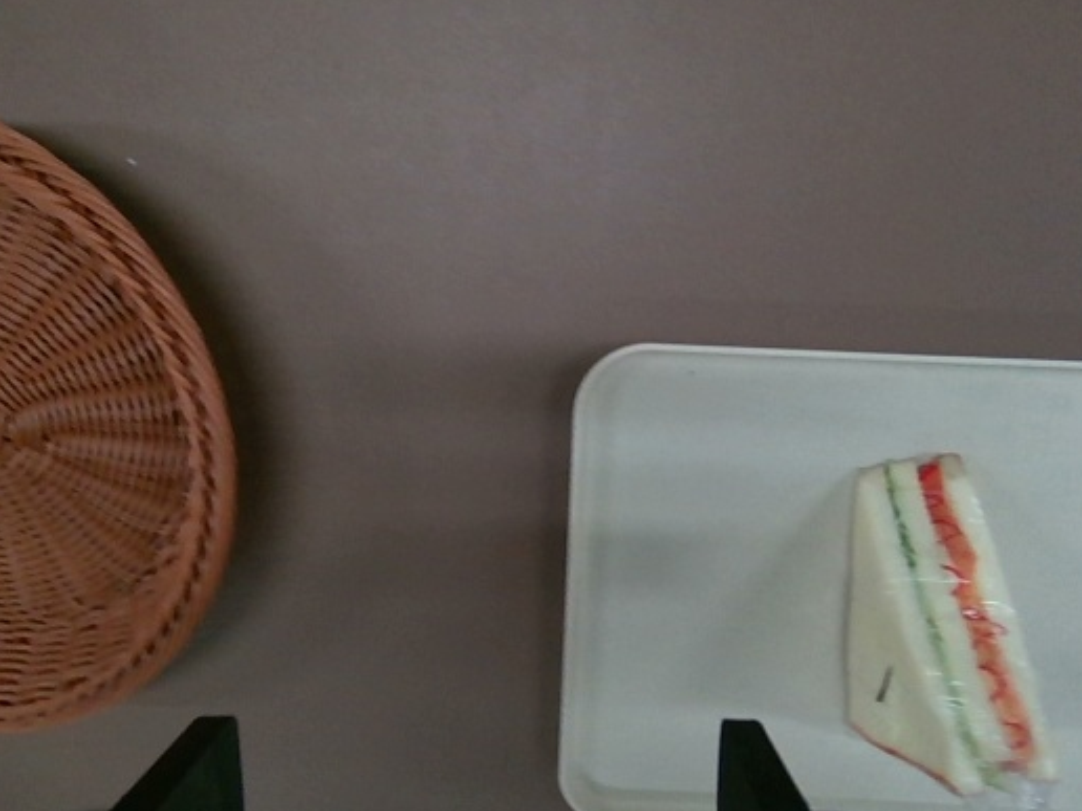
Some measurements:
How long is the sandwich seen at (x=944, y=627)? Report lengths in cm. 14.8 centimetres, roughly.
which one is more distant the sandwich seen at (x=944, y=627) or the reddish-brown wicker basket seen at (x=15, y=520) The reddish-brown wicker basket is more distant.
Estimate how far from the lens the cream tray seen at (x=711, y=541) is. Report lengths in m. Roughly 0.405 metres from the viewpoint.
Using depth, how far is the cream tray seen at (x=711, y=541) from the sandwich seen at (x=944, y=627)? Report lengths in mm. Straight line: 111 millimetres.
